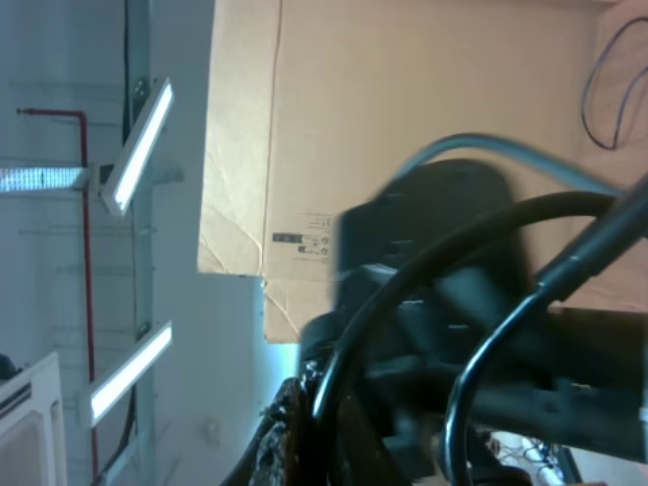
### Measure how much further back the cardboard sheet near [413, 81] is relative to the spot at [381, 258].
0.76 m more distance.

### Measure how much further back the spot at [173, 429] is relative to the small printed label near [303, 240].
3.00 m more distance.

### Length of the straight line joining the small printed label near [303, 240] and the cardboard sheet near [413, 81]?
Straight line: 0.41 m.

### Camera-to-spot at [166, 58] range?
It's roughly 3.58 m from the lens.

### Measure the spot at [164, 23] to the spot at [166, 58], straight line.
Roughly 0.27 m.

